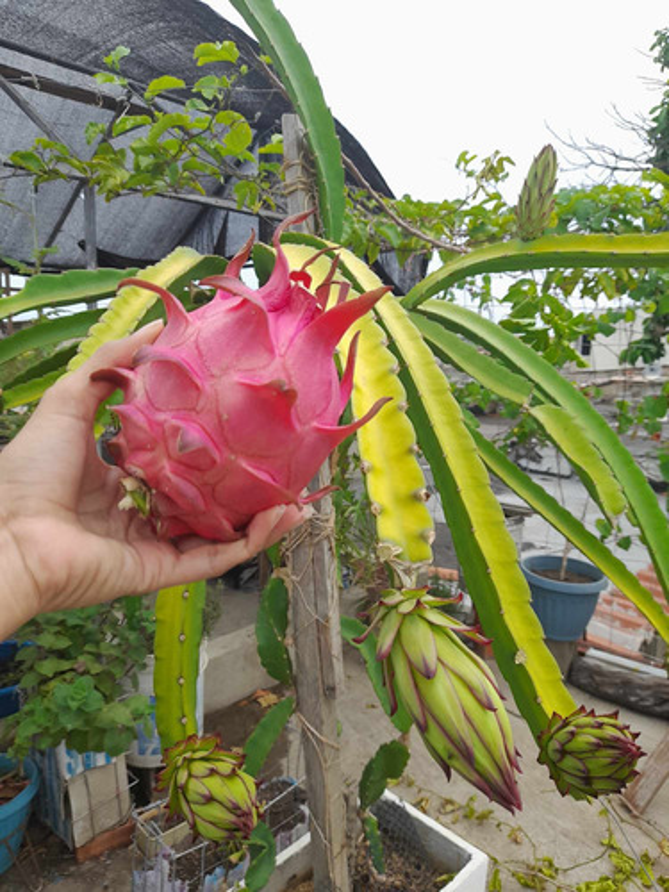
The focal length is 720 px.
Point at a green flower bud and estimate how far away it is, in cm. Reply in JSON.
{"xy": [446, 691], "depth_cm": 49.9}
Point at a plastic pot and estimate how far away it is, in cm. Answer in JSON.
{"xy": [562, 594], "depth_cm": 243.4}
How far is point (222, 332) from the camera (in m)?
0.524
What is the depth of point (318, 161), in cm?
90.0
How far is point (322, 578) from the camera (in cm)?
88.6
